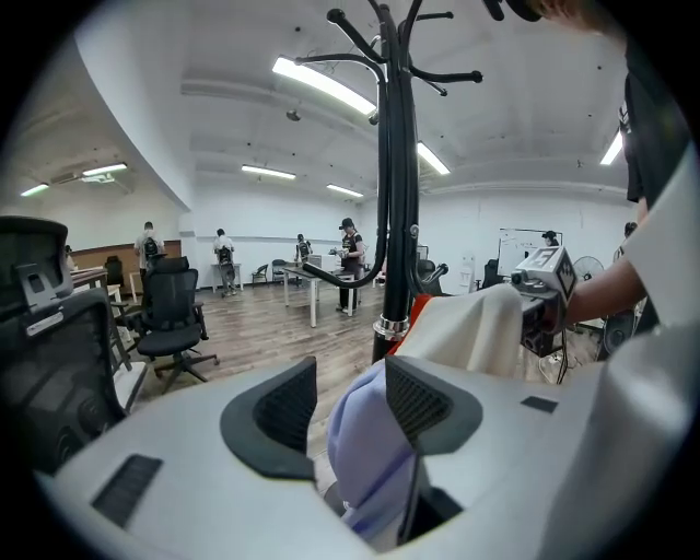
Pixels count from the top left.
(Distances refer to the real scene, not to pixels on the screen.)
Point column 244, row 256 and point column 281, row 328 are 3.06 m apart.
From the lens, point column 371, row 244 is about 5.73 m away.
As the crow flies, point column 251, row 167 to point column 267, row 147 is 0.70 m.
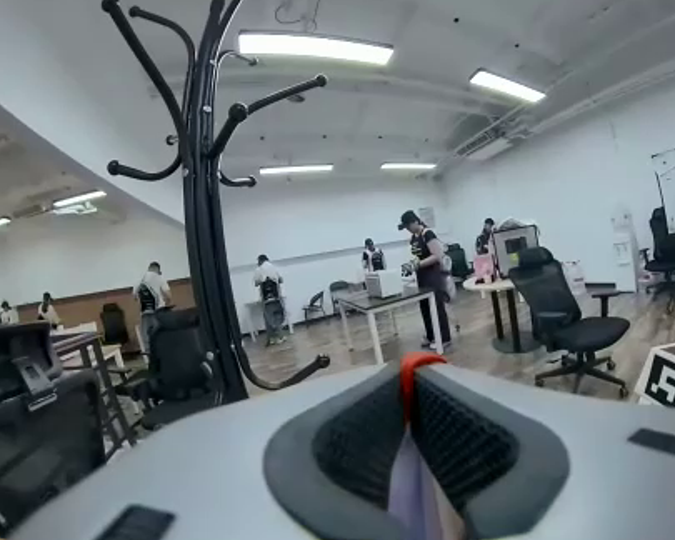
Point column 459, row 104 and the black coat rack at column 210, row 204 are 4.11 m apart.
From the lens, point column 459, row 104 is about 3.00 m away.
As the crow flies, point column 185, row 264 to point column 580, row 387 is 5.86 m.
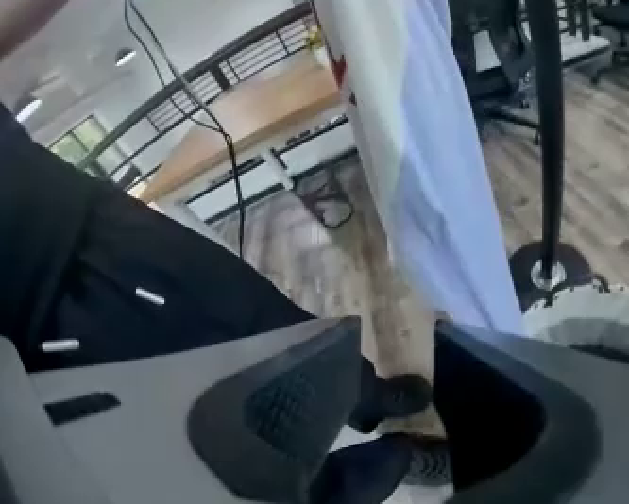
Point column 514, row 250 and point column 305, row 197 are 0.99 m apart.
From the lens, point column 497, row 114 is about 1.15 m away.
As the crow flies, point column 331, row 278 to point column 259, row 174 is 1.15 m.
